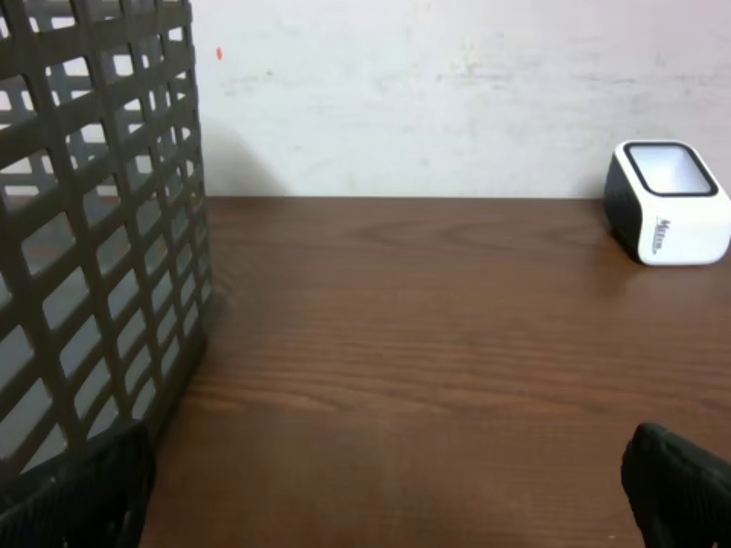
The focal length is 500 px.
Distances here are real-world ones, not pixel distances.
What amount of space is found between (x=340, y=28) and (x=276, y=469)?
450 mm

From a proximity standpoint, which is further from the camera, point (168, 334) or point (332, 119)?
point (332, 119)

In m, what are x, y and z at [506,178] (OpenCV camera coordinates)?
(0.174, -0.117, 0.603)

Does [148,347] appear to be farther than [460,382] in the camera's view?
No

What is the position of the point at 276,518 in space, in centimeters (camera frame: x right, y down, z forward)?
(-4.7, 12.9, 26.1)

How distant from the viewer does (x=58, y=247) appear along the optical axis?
0.609 ft

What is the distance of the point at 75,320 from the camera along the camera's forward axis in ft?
0.627

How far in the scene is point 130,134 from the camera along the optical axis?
0.221 metres

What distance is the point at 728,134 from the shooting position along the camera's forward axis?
558mm

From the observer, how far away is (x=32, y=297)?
166 mm

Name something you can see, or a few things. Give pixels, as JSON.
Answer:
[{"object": "tall grey mesh basket", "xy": [47, 261]}]

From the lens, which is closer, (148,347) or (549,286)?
(148,347)

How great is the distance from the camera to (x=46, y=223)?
170 millimetres

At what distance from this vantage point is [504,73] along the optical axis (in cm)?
54.2

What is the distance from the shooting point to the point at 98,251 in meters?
0.208

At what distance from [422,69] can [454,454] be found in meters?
0.421

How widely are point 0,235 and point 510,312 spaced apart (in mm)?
349
